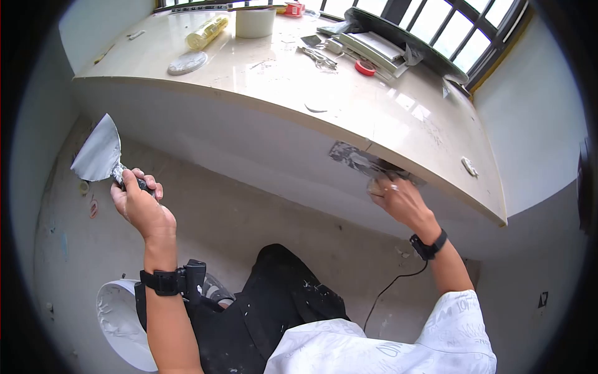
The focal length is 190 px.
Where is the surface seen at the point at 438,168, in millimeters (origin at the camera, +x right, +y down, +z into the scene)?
(304, -38, 342)

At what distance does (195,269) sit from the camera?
0.228 m

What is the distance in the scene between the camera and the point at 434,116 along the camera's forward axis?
42.6 cm

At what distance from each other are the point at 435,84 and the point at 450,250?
718 mm

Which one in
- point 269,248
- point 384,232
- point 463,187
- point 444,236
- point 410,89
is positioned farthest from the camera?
point 384,232

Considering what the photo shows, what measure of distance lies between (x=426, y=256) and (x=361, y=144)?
11.36 inches

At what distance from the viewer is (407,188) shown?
0.342 m

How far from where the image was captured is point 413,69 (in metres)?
0.542

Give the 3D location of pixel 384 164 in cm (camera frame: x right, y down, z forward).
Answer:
(19.2, -4.8, 41.1)

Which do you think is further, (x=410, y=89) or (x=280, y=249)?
(x=280, y=249)

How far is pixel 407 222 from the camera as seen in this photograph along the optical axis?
1.121 feet

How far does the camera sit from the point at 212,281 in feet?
1.965

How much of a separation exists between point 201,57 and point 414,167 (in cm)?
54.7

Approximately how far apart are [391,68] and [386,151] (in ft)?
0.901

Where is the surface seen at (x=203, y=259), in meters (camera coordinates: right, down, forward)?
(-0.399, 0.301, 0.673)

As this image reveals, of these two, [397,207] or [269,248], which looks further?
[269,248]

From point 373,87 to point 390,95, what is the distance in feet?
0.159

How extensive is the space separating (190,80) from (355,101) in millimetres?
358

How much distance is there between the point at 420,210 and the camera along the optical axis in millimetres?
323

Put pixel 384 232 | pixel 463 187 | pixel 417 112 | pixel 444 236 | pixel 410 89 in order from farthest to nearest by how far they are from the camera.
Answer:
pixel 384 232 → pixel 410 89 → pixel 417 112 → pixel 463 187 → pixel 444 236

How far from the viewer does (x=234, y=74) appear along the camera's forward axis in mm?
335

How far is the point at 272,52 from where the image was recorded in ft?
1.283

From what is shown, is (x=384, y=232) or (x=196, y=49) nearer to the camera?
(x=196, y=49)
